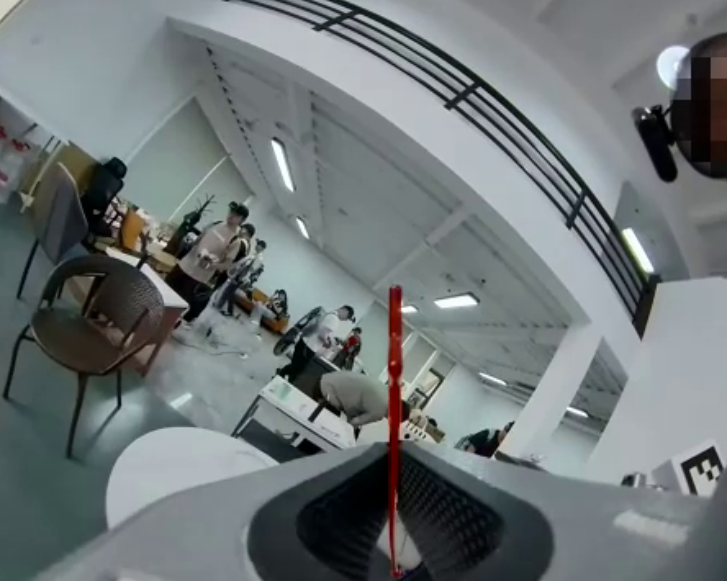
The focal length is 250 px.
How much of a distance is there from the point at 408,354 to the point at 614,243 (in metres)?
3.974

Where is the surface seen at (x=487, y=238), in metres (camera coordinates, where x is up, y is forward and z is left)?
(0.548, 2.268, -1.212)

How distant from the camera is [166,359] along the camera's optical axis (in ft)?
7.095

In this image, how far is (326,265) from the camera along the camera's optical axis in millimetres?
5377

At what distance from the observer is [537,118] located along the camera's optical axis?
1.906m

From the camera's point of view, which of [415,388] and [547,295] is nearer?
[547,295]

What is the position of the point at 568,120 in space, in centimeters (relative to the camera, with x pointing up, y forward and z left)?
(198.3, 193.6, -216.3)

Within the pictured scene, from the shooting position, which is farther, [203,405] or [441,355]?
[441,355]

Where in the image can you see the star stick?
(392, 396)

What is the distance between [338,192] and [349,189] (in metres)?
0.386

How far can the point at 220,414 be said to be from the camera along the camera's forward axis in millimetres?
2019

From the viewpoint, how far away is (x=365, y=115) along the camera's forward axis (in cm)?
171.4

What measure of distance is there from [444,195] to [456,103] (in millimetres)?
855

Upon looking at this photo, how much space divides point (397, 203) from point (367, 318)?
286.7 cm

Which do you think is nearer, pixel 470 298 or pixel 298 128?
pixel 298 128

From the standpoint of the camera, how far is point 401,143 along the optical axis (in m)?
1.733

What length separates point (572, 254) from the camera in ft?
5.453

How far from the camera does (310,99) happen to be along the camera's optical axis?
224.8 centimetres
